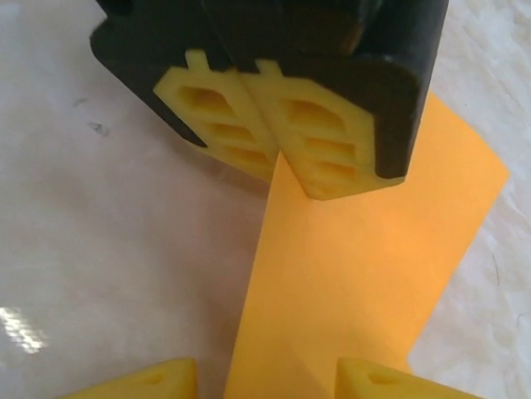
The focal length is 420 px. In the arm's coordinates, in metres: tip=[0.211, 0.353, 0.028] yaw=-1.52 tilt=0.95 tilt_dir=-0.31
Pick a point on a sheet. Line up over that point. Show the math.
Sheet: at (349, 281)
Where the gripper would land: (238, 381)
Gap right in the picture ≈ 0.037 m
Gap up in the picture ≈ 0.030 m
Picture right, in the arm's axes = (cos(yaw), sin(yaw)) = (cos(-1.52), sin(-1.52)) = (0.051, -0.999)
Picture up, in the arm's axes = (-sin(yaw), cos(yaw)) = (0.999, 0.051)
Move = gap right * picture right + gap up * picture up = 0.037 * (0.051, -0.999) + 0.030 * (0.999, 0.051) = (0.032, -0.035) m
Goal = tip + move = (0.211, 0.353) + (0.032, -0.035) = (0.243, 0.318) m
Distance to move = sqrt(0.032^2 + (-0.035)^2) = 0.047 m
Lined up to begin with (within 0.02 m)? 0.047 >= 0.02, so no
